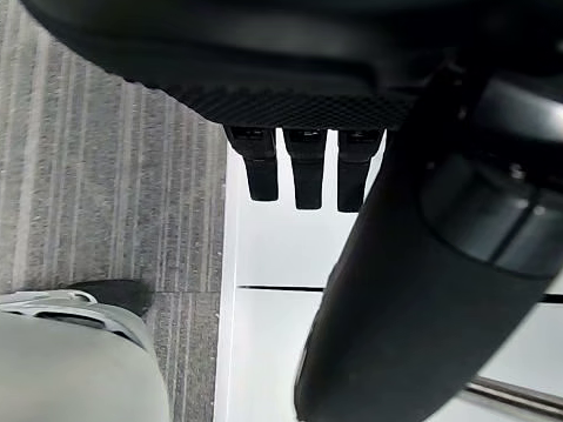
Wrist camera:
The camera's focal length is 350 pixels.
[request] Measured from the camera, is the spot at (267, 245) farther than the spot at (92, 20)? (yes/no)
[reply] yes
[request] Does the spot at (79, 228) appear deeper in the image than the spot at (379, 134)? (yes/no)
[reply] yes
[request] Need depth of the spot at (267, 270) from the camera.
[reply] Looks like 50.9 cm.
[request] How far is the spot at (261, 139) from me, looking through this camera?
[reply] Depth: 12.2 cm.
[request] Distance, the spot at (92, 20) to the spot at (267, 270)?
[reply] About 47.1 cm, straight-line.
